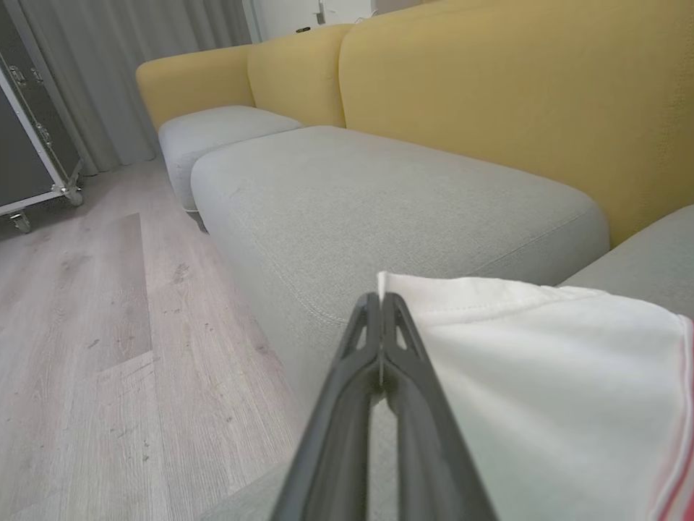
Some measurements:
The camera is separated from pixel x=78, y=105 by 2627 mm.
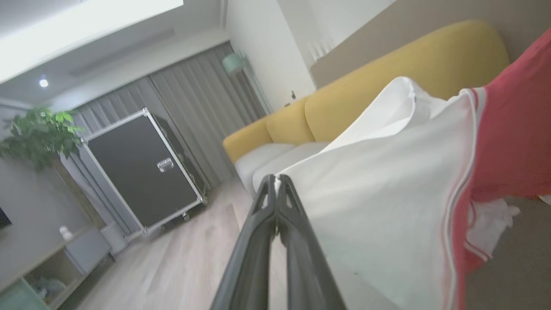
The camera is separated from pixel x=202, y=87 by 3353 mm.
